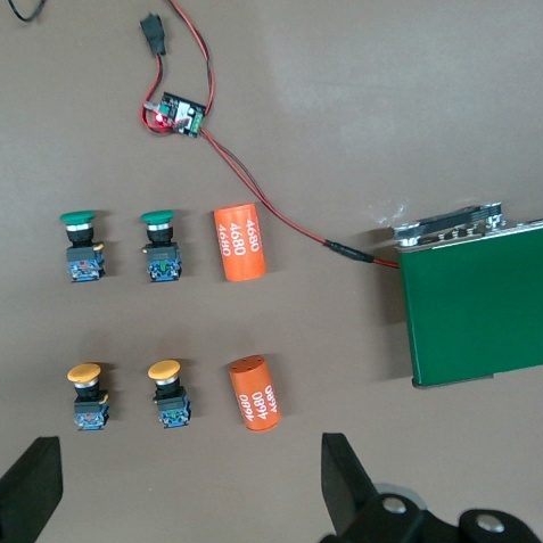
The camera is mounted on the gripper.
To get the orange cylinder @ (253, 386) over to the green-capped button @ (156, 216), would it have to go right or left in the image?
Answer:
left
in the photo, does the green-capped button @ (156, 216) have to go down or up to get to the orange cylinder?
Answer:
down
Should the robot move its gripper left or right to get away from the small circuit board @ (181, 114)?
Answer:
right
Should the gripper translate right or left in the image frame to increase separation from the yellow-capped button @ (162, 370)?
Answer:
right
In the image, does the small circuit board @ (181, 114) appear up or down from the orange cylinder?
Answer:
up
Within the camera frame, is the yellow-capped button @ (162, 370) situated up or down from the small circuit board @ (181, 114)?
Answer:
down
